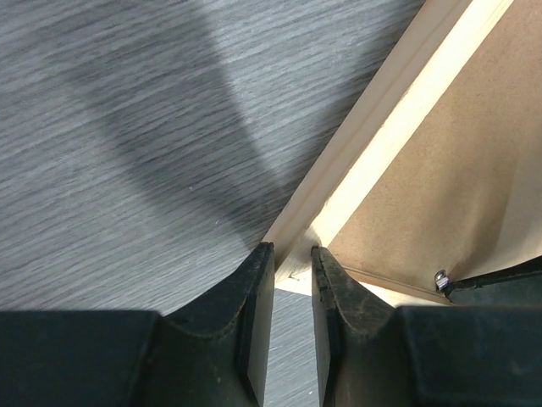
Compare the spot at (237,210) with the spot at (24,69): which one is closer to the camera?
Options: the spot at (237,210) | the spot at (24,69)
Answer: the spot at (24,69)
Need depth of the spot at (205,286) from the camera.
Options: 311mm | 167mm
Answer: 167mm
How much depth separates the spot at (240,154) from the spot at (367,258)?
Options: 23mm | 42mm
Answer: 42mm
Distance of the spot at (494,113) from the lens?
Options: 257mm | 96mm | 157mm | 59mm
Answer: 157mm
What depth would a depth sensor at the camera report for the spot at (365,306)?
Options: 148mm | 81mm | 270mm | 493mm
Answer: 81mm
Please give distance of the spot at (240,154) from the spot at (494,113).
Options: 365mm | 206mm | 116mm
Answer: 116mm
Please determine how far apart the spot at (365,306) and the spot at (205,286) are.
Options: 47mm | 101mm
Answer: 101mm
